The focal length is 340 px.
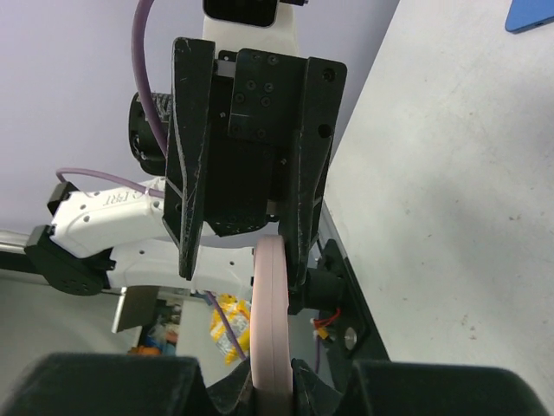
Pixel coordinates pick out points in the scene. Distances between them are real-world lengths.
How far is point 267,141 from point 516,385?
15.4 centimetres

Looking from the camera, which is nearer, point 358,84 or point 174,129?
point 174,129

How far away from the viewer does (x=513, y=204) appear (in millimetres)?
268

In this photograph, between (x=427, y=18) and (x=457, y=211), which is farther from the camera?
(x=427, y=18)

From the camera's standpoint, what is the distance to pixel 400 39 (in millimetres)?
461

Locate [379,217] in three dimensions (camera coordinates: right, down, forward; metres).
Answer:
(0.138, 0.014, 0.451)

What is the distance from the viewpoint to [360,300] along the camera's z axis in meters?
0.464

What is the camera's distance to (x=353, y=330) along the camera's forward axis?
0.460m

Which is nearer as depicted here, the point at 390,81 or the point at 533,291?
the point at 533,291

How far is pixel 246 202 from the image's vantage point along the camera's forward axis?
187mm

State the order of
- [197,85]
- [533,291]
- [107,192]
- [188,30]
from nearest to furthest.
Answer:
[197,85] < [533,291] < [107,192] < [188,30]

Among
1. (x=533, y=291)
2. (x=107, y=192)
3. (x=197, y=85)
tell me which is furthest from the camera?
(x=107, y=192)

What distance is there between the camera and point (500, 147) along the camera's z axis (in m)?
0.286

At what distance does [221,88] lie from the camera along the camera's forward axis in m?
0.176

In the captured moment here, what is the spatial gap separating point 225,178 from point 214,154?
0.014 meters

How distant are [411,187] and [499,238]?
0.433ft

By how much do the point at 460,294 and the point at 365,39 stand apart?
1.408 ft

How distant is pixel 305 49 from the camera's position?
553mm

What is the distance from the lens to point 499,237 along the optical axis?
276mm

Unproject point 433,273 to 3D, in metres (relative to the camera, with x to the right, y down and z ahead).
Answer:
(0.160, 0.067, 0.342)

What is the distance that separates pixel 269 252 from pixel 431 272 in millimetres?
273

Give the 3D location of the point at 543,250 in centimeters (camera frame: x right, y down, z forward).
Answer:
(19.2, 3.1, 24.1)

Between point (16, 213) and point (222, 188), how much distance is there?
0.759m
